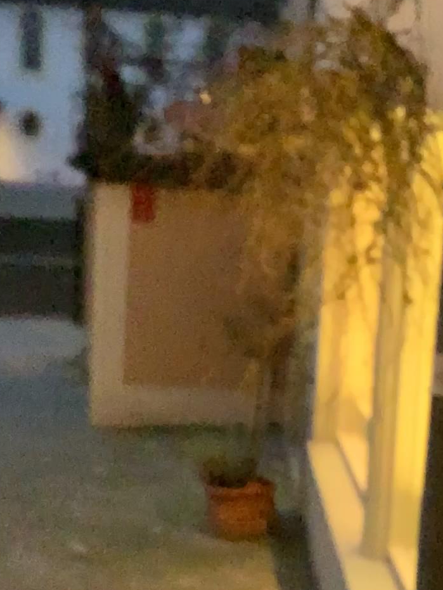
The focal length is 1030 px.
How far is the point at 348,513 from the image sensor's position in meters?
3.19

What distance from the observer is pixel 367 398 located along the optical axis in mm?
2965

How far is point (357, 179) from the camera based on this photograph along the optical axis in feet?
6.51

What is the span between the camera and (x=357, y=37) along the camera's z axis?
2.20 metres

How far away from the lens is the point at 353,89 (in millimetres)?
2103

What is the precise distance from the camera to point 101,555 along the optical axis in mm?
4845
